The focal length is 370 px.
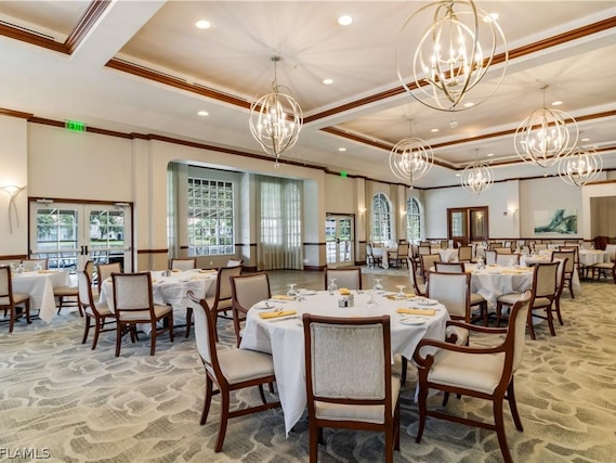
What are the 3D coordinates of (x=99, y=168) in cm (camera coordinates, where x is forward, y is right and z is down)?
(822, -452, -136)

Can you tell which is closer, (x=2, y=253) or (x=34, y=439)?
(x=34, y=439)

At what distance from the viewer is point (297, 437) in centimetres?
253

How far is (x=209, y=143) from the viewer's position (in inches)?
374

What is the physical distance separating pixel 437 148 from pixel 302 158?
395cm

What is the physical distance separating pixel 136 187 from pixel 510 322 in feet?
27.2

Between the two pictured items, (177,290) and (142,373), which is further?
(177,290)

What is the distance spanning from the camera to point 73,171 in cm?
789

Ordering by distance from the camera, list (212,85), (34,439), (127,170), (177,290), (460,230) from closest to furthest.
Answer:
(34,439) < (177,290) < (212,85) < (127,170) < (460,230)

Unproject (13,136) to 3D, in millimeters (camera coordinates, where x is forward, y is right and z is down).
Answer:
(6960, -5353, -1735)

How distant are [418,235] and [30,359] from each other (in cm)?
1688

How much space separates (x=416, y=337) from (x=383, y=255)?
36.1ft

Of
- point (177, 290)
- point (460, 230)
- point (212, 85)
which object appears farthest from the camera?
point (460, 230)

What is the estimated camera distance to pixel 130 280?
13.9ft

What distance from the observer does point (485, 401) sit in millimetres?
2965

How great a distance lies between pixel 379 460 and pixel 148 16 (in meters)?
4.42

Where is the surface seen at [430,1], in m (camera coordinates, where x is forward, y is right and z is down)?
(3.96, 1.32, -2.46)

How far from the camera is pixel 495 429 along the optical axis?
2.20m

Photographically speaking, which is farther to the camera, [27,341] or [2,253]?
[2,253]

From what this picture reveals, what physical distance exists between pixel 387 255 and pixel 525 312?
36.1 ft

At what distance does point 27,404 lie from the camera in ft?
10.2

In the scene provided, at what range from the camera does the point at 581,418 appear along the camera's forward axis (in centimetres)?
266

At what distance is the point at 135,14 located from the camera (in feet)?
12.6
